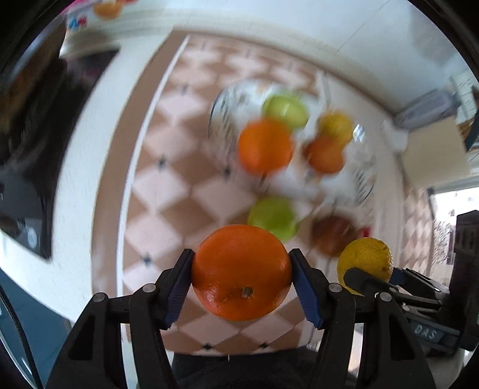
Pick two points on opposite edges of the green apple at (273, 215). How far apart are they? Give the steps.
Real size ≈ 5.3 cm
Edges: (254, 205), (297, 227)
Apparent size = √((297 - 254)² + (227 - 205)²) = 48 px
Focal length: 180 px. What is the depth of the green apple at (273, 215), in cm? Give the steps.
Depth = focal length × real size / apparent size = 180 × 5.3 / 48 = 19.9 cm
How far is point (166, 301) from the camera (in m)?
0.065
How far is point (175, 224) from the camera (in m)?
0.204
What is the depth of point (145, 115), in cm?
20.6
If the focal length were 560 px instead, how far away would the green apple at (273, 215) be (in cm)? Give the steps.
Depth = focal length × real size / apparent size = 560 × 5.3 / 48 = 61.8 cm
